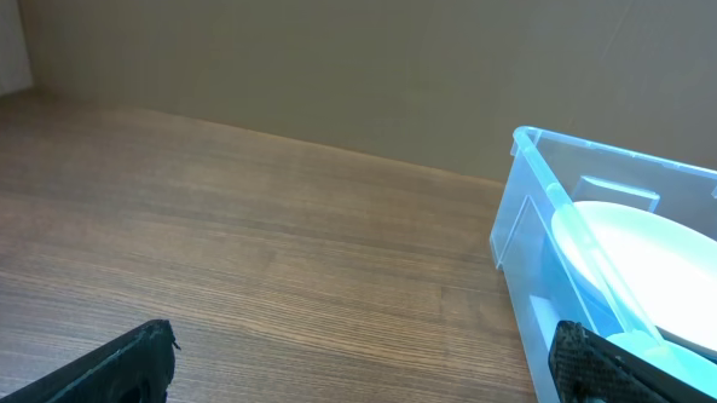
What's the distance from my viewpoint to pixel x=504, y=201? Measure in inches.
17 inches

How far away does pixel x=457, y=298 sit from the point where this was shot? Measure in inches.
15 inches

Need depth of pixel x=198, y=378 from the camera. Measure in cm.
26 centimetres

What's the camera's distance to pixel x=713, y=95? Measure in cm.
53 centimetres

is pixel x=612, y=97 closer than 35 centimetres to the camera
no

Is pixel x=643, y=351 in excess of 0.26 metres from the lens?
no

